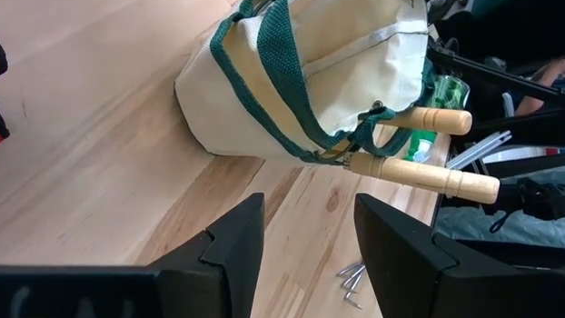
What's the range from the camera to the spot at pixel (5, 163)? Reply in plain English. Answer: 17.1 cm.
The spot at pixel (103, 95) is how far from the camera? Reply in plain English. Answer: About 21.0 cm.
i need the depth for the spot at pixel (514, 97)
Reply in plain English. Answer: Somewhere near 61.4 cm.
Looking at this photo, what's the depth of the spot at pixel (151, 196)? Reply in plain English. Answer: 22.4 cm from the camera.
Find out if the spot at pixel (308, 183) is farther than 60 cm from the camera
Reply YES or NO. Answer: NO
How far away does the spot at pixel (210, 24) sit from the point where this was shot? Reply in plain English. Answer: The camera is 28.0 cm from the spot at pixel (210, 24).
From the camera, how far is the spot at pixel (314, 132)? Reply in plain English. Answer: The spot at pixel (314, 132) sits about 16.4 cm away.
